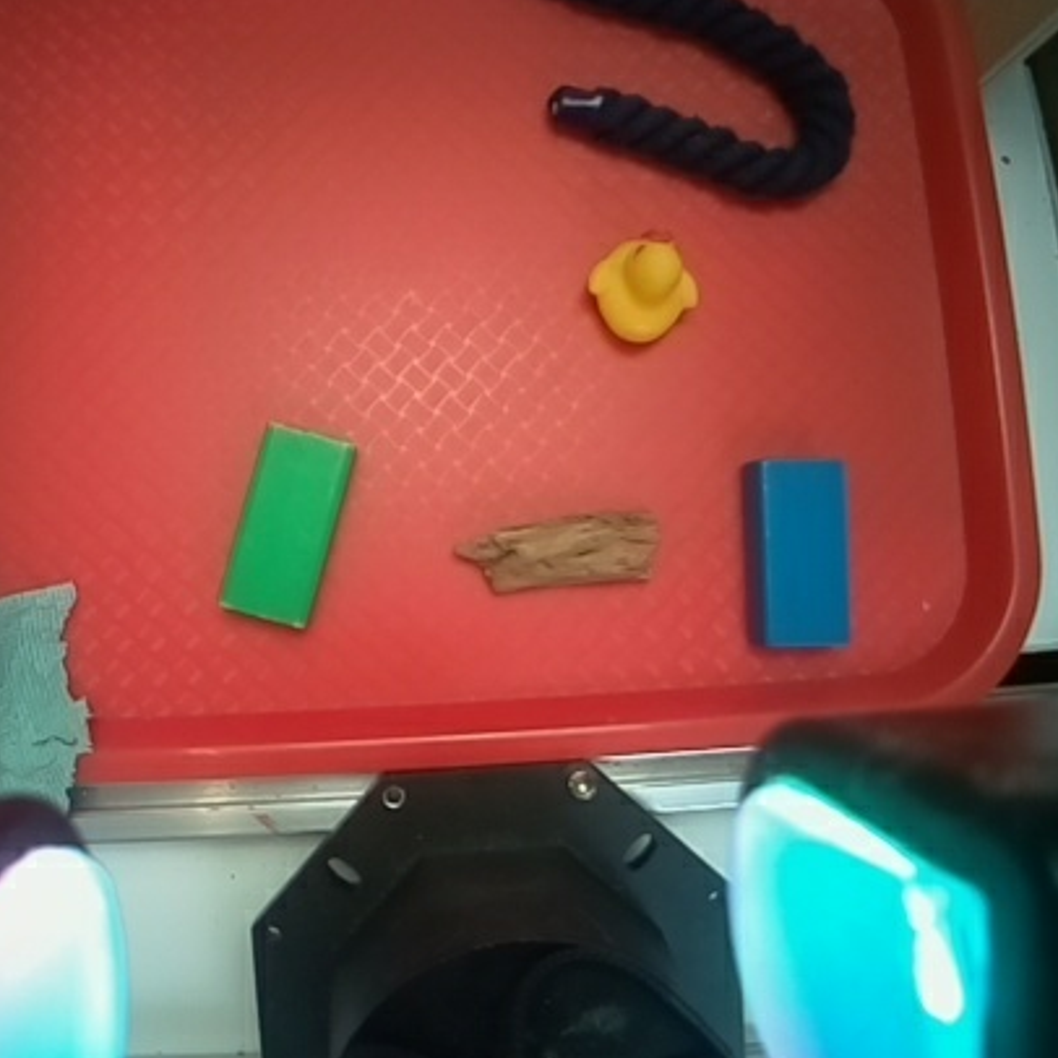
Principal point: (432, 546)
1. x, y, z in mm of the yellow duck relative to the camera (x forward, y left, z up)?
(262, -65, 79)
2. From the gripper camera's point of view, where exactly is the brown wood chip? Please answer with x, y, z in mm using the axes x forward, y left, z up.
(265, -40, -1)
